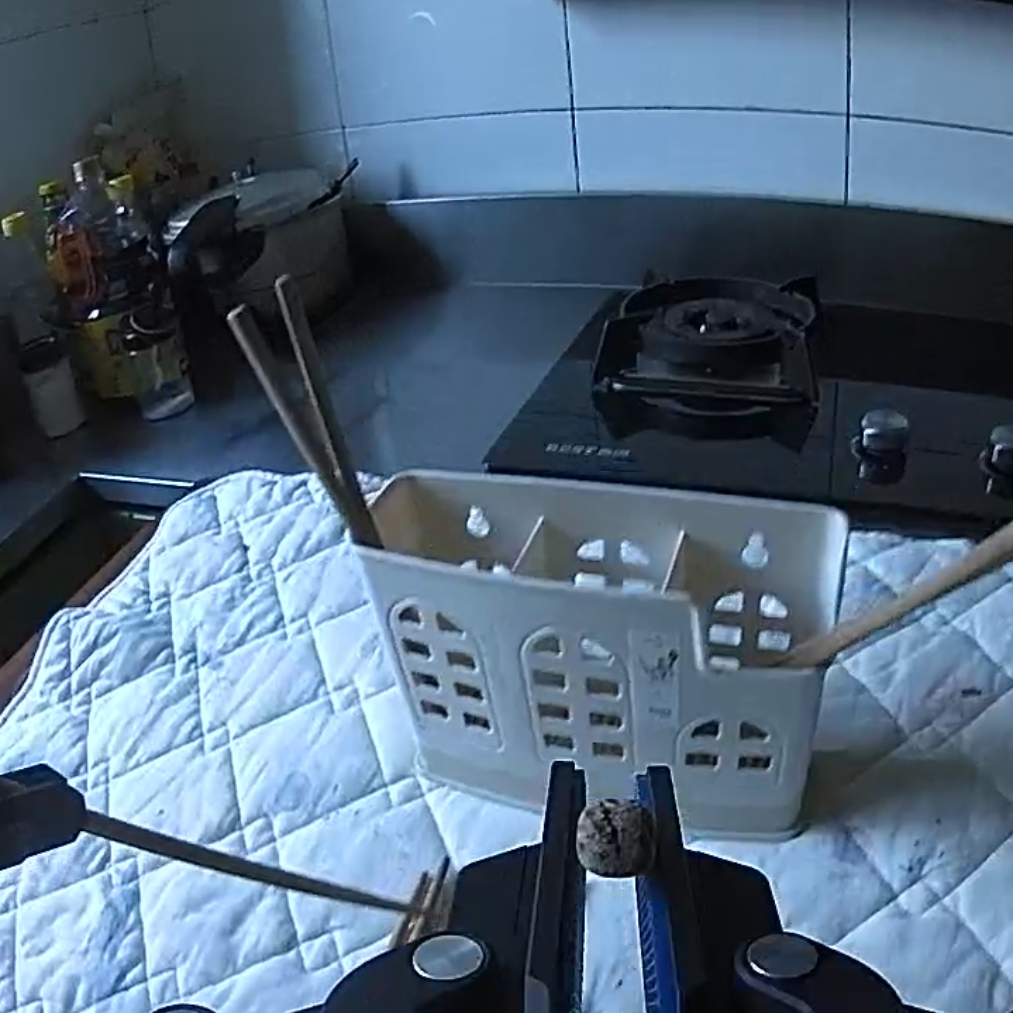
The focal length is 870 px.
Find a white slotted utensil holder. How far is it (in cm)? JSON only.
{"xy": [588, 623], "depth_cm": 31.9}
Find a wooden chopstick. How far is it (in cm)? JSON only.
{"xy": [330, 426], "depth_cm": 32.0}
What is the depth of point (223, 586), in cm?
56.0
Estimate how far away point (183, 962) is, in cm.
33.4
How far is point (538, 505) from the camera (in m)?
0.37
